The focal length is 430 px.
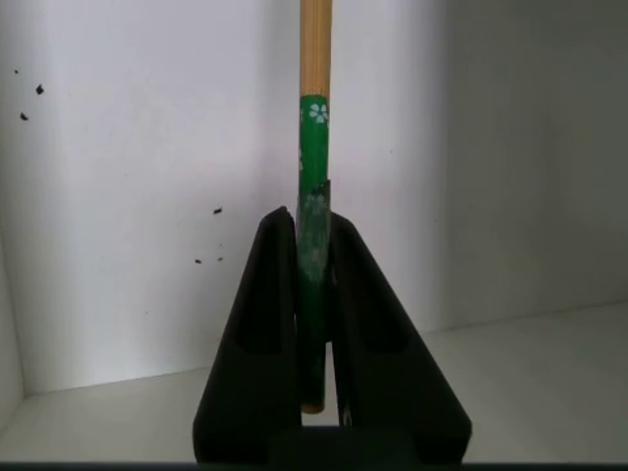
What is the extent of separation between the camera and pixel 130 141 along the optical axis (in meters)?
0.20

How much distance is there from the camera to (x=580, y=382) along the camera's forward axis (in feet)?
0.65

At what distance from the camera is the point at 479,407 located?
18.1 centimetres

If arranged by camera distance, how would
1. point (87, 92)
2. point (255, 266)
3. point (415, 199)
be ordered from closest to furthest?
point (255, 266), point (87, 92), point (415, 199)

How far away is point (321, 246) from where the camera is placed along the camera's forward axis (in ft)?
0.34

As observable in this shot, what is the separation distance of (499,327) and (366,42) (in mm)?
180

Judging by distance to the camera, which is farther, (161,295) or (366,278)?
(161,295)

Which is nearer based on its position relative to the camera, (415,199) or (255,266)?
(255,266)

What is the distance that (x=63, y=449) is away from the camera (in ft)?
0.55

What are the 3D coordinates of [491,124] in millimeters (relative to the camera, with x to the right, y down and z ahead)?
(100, -63, 251)

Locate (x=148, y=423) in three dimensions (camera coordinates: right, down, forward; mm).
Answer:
(-74, 84, 183)

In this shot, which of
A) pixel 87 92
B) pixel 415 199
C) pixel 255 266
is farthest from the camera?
pixel 415 199

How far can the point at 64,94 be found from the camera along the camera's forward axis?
0.621 ft

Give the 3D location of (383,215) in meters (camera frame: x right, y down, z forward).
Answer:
(0.038, -0.011, 0.240)

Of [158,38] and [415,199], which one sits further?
[415,199]

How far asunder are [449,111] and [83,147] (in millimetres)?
194

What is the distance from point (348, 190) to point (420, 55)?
3.25 inches

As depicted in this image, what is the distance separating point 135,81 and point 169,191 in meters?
0.06

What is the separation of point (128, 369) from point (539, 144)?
26.5 centimetres

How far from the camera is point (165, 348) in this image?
8.54 inches

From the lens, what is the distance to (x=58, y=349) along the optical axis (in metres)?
0.20

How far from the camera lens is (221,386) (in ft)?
0.24

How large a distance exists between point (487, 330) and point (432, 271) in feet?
0.16
